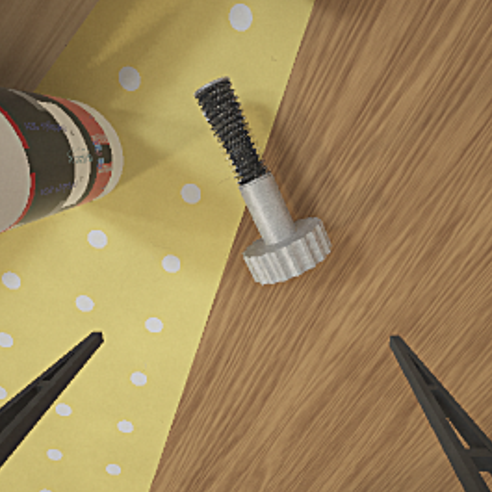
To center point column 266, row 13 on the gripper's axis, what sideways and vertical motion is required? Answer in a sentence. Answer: The lateral and vertical move bringing the gripper in line with point column 266, row 13 is 0.2 inches right and 4.9 inches up.
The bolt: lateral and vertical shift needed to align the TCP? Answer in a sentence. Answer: The planar move that aligns the end effector with the bolt is 0.1 inches right and 1.5 inches up.
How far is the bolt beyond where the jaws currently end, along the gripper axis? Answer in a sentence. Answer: The fingertips would draw even with the bolt after a forward move of 2.9 inches.
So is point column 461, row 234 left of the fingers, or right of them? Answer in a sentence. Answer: From the hand's current position, point column 461, row 234 is to the right.
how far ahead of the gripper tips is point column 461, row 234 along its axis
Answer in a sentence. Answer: To be level with point column 461, row 234, the gripper must still advance 4.2 inches.
